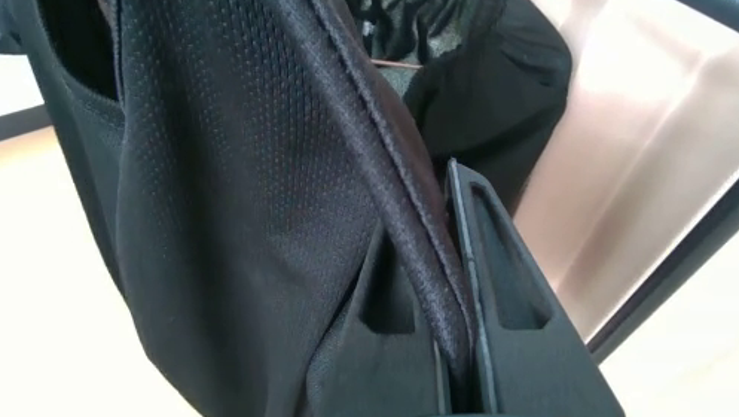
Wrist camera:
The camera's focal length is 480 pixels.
- Which one is closer to the lens, the surface at (483, 3) or the surface at (220, 191), in this image?
- the surface at (220, 191)
- which is nearer, the surface at (353, 240) or the surface at (164, 277)
- the surface at (353, 240)
- Need depth of the surface at (534, 155) from the camera.
- roughly 0.554m
- At what distance from the camera does the surface at (277, 295) appear?
- roughly 0.146m
